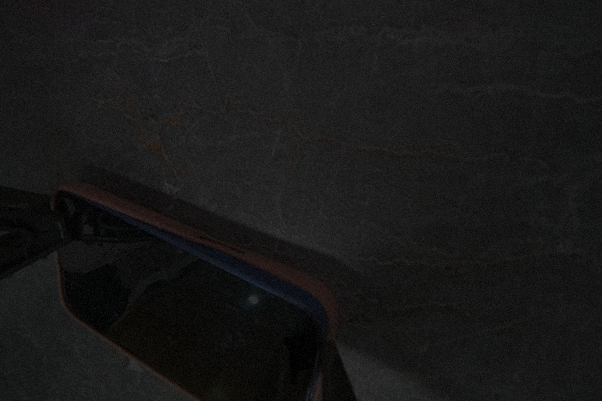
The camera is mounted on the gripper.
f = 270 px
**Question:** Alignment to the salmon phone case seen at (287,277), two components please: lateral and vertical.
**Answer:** 0.5 cm to the left and 2.3 cm up

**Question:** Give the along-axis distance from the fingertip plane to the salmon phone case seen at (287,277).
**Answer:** around 1.5 cm

